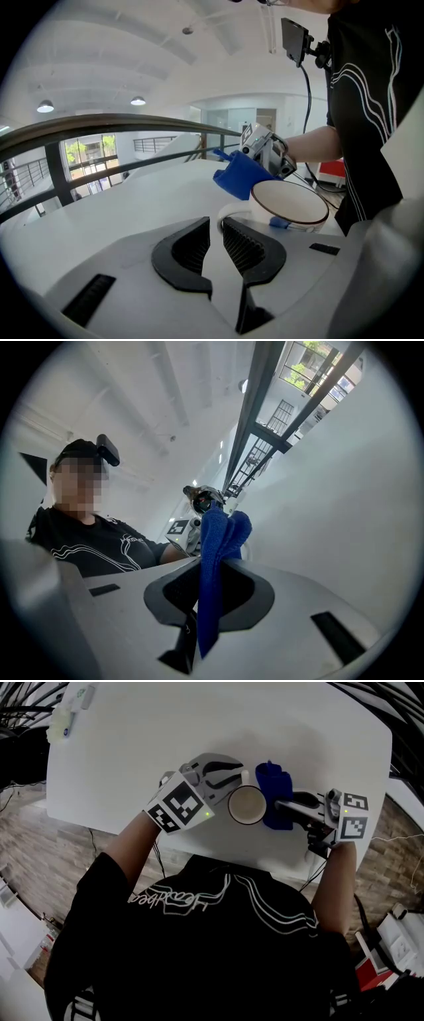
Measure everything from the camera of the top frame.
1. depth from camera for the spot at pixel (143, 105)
Approx. 4451 mm
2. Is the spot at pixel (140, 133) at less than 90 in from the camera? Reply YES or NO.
NO
